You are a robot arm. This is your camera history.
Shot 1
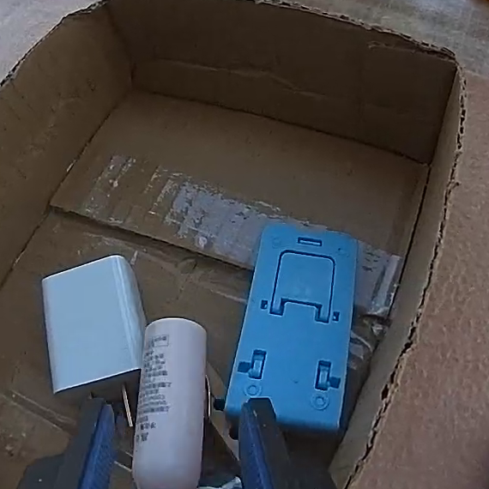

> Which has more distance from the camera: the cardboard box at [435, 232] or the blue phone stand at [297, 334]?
the blue phone stand
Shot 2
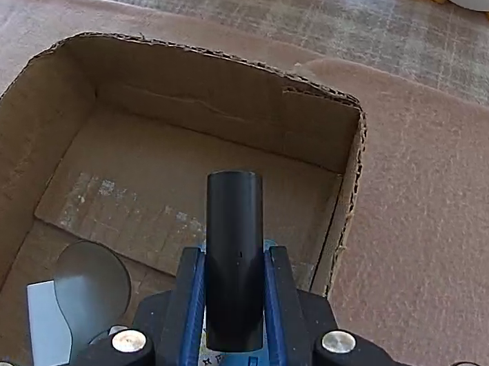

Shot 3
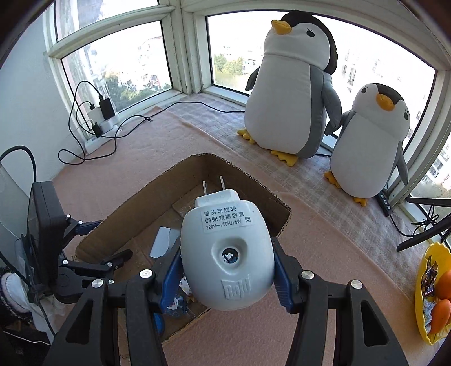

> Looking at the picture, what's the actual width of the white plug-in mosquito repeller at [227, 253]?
1.9 inches
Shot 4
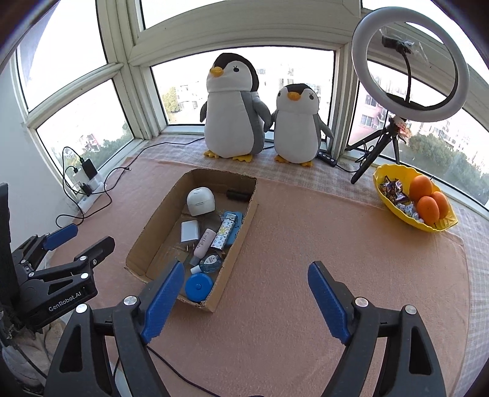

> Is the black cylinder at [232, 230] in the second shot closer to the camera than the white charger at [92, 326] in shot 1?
yes
